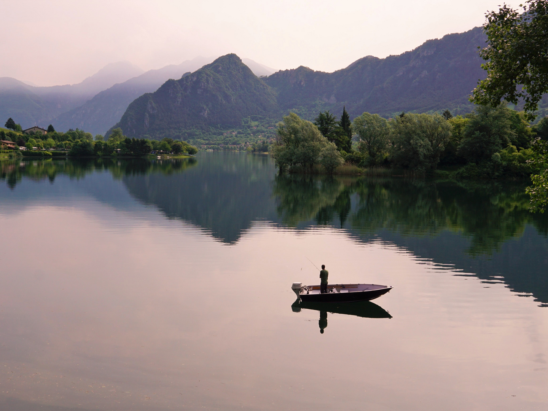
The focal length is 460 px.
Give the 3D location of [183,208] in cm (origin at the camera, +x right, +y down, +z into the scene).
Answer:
(-1302, 47, 6508)

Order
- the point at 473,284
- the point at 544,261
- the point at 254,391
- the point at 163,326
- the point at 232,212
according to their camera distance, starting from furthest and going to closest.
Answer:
the point at 232,212 → the point at 544,261 → the point at 473,284 → the point at 163,326 → the point at 254,391

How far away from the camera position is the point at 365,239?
146 ft

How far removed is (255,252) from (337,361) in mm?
20321

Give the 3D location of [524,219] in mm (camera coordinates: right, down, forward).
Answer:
(30895, 1714, 57291)

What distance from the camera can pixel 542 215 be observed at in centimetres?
6034

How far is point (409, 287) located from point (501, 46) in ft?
58.1

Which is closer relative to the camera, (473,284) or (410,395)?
(410,395)

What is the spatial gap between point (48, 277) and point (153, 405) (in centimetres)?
1824

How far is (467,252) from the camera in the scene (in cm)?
3983

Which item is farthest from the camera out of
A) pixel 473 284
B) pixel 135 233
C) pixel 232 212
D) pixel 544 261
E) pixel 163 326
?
pixel 232 212

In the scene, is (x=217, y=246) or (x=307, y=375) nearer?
(x=307, y=375)

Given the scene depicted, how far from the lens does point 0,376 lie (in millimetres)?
16617

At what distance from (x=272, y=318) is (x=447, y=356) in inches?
333

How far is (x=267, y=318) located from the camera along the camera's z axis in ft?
77.6

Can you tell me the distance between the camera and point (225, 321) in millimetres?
22990

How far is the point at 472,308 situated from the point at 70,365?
68.9ft

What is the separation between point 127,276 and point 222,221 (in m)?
26.0

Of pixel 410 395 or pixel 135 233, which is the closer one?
pixel 410 395

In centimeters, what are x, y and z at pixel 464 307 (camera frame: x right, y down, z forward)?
(1072, 577, 2613)

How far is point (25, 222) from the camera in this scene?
165ft

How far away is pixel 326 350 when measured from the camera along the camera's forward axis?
20.2 m

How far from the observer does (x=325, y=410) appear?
1542cm
